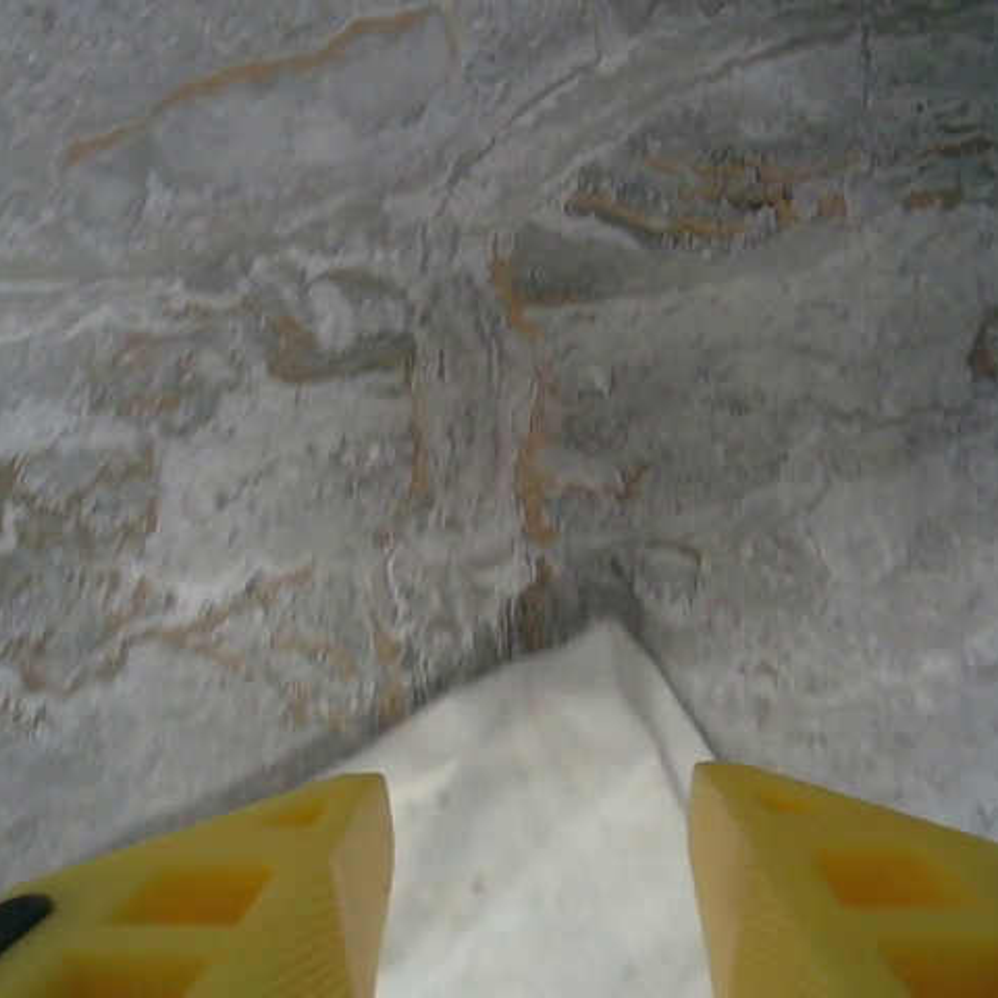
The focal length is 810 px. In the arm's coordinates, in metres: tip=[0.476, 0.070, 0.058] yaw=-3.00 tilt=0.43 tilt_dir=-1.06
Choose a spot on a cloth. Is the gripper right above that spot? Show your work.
Cloth: pixel (539, 789)
Where the gripper would land: (577, 710)
Error right in the picture ≈ -0.007 m
Error up in the picture ≈ -0.013 m
Picture right, in the arm's axes = (cos(yaw), sin(yaw)) = (cos(-3.00), sin(-3.00)) = (-0.990, -0.141)
Picture up, in the arm's axes = (-sin(yaw), cos(yaw)) = (0.141, -0.990)
Move = error right × picture right + error up × picture up = -0.007 × (-0.990, -0.141) + (-0.013) × (0.141, -0.990) = (0.005, 0.014) m
Target = tip + move = (0.476, 0.070) + (0.005, 0.014) = (0.481, 0.084) m
Distance to move = √(0.005² + 0.014²) = 0.015 m
Lined up (within 0.02 m)? 0.015 < 0.02, so yes
